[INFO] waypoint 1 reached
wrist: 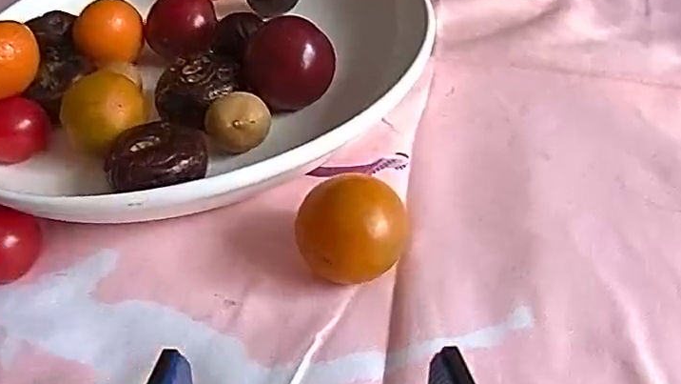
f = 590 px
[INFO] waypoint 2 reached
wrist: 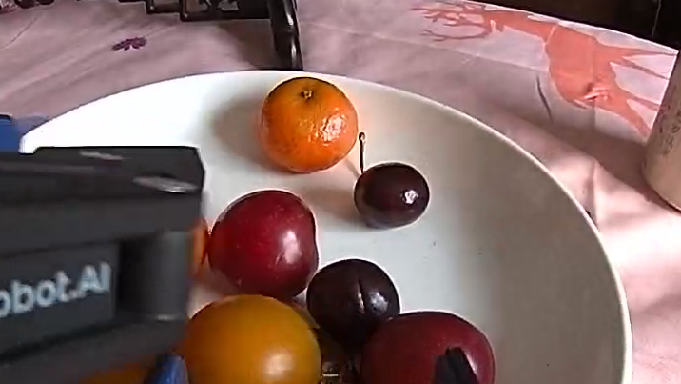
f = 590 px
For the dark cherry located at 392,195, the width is 0.031 m.
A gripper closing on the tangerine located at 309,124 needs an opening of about 0.044 m.
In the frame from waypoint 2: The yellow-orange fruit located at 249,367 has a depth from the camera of 0.140 m.
